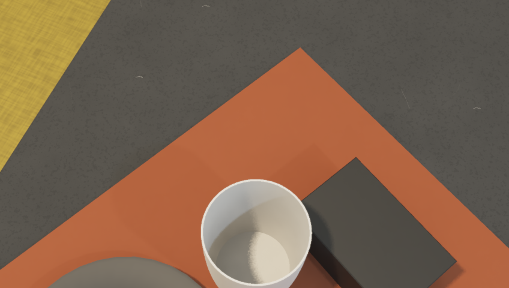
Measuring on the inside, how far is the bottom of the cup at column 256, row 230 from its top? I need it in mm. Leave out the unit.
101
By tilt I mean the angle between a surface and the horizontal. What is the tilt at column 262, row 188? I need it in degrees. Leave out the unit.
90
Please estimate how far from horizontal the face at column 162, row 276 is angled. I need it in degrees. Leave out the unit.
15
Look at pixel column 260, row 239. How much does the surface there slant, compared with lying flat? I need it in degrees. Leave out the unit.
0
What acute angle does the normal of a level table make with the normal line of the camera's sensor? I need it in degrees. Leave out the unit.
25
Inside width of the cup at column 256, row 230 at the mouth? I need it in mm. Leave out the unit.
75
